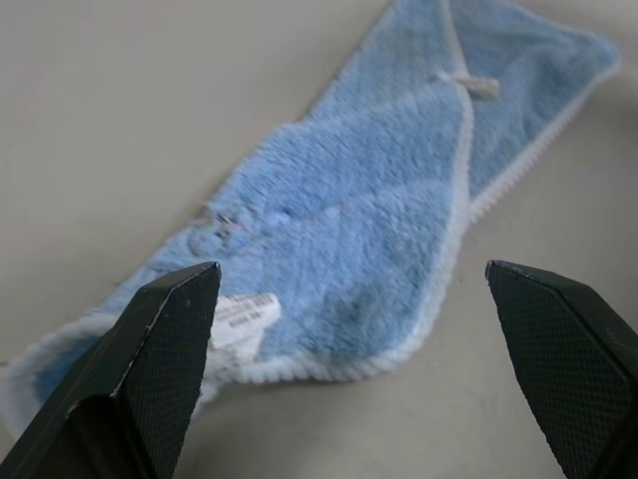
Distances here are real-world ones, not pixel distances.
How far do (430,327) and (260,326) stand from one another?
0.066 metres

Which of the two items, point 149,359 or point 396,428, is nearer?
point 149,359

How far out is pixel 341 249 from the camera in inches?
6.03

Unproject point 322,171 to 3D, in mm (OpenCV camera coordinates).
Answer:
(1, -31, 172)

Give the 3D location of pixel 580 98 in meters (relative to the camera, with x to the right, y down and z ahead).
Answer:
(0.175, -0.096, 0.260)

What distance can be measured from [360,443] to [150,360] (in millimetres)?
91

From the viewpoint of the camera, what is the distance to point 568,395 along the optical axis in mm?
69

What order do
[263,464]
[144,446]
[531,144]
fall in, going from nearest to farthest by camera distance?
[144,446]
[263,464]
[531,144]

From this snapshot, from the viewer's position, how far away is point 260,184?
16.5 centimetres

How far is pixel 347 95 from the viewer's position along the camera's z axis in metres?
0.231

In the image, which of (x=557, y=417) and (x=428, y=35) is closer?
(x=557, y=417)

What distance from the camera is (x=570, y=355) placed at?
0.070 metres

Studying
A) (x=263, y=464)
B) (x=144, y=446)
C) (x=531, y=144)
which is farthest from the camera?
(x=531, y=144)

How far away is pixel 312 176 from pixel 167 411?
119 millimetres

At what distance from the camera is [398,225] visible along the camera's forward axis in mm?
159

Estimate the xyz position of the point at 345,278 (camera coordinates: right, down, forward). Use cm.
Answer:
(1.0, 1.4, 14.9)

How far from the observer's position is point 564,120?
24.3cm

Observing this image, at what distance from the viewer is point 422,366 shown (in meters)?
0.146

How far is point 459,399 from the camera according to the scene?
0.462ft

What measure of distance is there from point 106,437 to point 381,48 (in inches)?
10.83

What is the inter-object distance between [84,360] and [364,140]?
14.8 centimetres

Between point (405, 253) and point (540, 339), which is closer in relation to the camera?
point (540, 339)

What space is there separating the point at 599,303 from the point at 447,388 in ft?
0.270
